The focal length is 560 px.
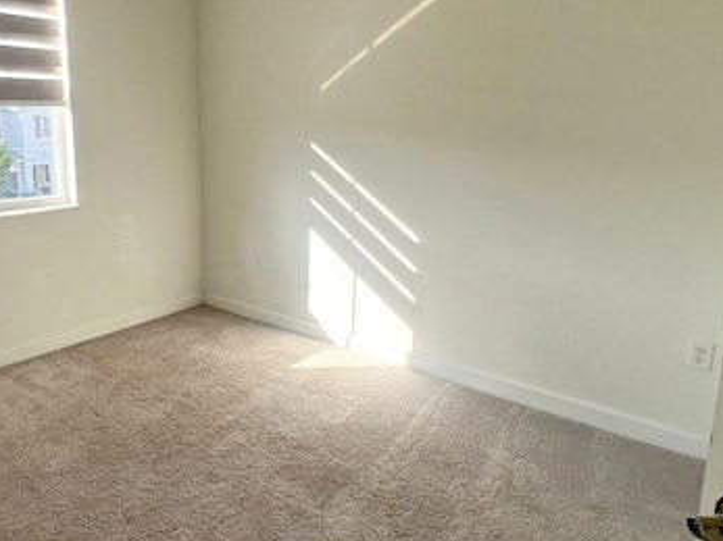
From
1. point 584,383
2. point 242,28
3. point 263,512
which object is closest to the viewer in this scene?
point 263,512

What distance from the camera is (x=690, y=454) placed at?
2.64 metres

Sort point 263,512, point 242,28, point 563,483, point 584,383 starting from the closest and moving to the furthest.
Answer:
point 263,512 < point 563,483 < point 584,383 < point 242,28

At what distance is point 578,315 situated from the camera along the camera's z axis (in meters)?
2.77

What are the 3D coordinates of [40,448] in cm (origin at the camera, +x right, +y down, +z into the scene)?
(-136, 75, 219)

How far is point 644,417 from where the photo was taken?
2.71 m

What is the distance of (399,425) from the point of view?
266 centimetres

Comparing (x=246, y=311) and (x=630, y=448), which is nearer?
(x=630, y=448)

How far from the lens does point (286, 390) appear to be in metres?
2.90

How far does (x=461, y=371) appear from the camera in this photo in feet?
10.2

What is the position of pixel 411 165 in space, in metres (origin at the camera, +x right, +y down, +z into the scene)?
(0.23, -0.56, 3.02)

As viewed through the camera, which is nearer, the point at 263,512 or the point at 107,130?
the point at 263,512

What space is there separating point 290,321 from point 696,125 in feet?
7.72

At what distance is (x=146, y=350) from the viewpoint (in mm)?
3238

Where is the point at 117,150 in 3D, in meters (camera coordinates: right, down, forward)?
(-1.55, -0.76, 3.26)

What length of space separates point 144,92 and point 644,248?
284 cm

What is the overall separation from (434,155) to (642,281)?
41.3 inches

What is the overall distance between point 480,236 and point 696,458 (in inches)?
47.6

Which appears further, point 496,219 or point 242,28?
point 242,28

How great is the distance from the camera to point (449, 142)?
2.89 m

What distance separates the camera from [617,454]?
2606mm

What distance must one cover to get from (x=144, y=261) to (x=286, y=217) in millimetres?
1027

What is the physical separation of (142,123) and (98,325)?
135 centimetres
